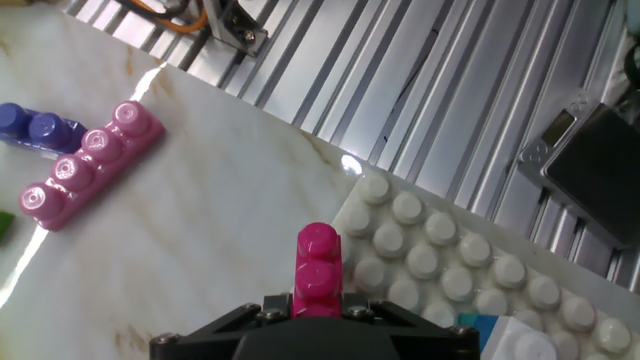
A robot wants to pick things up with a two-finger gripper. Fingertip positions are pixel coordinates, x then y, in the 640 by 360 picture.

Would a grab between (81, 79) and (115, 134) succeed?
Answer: No

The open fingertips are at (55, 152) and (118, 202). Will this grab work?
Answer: No

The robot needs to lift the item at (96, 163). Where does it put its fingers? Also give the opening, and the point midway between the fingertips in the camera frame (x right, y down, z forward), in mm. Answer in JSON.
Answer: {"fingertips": [[95, 124], [131, 181]], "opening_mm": 61, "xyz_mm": [-181, -20, 391]}

